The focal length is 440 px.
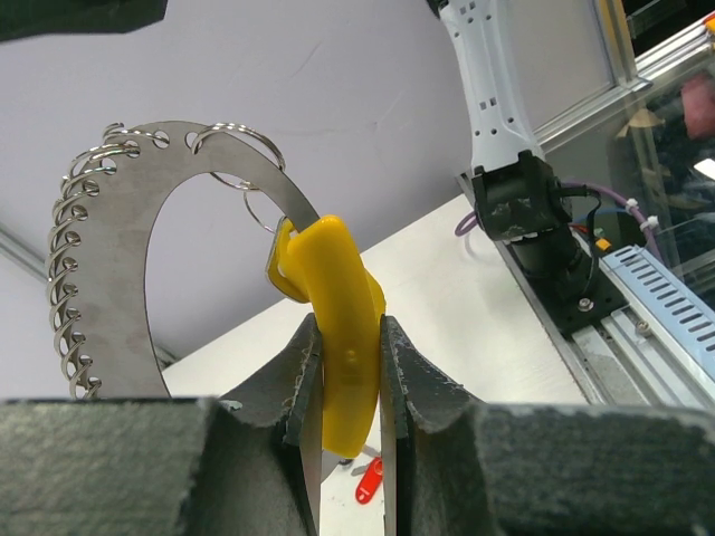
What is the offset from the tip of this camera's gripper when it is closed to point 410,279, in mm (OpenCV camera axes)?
(77, -7, 495)

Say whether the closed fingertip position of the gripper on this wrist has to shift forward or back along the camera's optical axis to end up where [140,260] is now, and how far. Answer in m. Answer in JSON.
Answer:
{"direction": "back", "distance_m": 0.025}

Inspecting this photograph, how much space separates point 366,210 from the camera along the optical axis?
791 mm

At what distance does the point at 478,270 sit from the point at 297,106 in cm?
37.1

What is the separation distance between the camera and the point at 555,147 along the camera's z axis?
27.06 inches

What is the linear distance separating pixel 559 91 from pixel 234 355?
707 mm

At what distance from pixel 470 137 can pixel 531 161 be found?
343mm

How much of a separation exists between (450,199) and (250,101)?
377 millimetres

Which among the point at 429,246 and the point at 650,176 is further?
the point at 429,246

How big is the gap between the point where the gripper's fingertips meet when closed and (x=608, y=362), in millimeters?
342

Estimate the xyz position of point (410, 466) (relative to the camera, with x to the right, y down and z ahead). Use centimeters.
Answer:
(0.8, 2.8, 6.3)

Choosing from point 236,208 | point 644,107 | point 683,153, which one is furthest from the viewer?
point 236,208

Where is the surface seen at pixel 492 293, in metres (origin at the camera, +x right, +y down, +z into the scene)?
(0.164, 0.025, 0.534)

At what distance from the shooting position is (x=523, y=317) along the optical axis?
48.2cm

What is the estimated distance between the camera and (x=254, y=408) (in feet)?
0.241

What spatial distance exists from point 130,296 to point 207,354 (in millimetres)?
774

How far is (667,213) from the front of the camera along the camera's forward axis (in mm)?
468

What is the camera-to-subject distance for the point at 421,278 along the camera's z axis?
63.1 cm

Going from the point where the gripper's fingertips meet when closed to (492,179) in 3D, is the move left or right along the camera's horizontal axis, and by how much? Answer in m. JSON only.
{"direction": "right", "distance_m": 0.131}

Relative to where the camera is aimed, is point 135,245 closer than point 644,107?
Yes

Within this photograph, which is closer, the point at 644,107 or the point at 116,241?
the point at 116,241

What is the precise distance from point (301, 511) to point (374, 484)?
1.339ft

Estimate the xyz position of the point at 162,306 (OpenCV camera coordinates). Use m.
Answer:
(-0.400, 0.070, 0.893)

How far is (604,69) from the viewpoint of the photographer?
2.226 feet

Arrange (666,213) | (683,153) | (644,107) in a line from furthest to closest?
1. (644,107)
2. (683,153)
3. (666,213)

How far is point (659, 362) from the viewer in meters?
0.370

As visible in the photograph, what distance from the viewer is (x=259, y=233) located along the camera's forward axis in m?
0.802
